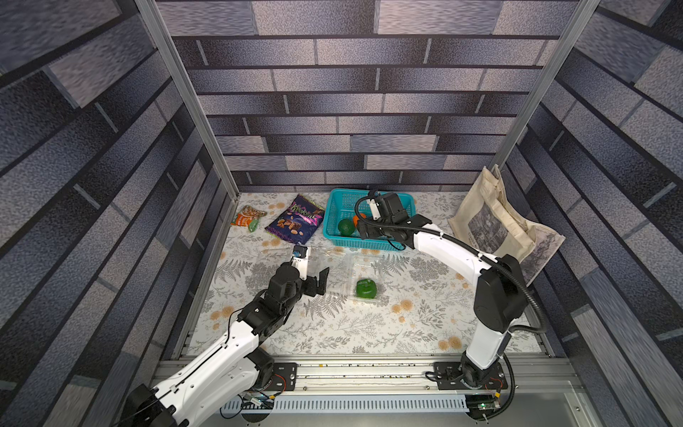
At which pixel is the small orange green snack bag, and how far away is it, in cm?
(249, 217), 109.1 cm
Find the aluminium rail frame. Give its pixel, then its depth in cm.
(361, 391), 74.8 cm
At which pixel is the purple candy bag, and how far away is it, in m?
(297, 222), 1.055 m
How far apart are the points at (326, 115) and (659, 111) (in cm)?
87.5
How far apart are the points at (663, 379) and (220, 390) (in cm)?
94.7
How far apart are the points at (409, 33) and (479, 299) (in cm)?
77.7
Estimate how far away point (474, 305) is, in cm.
52.4
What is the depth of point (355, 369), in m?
0.788
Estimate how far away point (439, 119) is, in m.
0.997
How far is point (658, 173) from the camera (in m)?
0.552
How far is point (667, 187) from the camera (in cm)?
53.6
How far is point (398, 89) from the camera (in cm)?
91.5
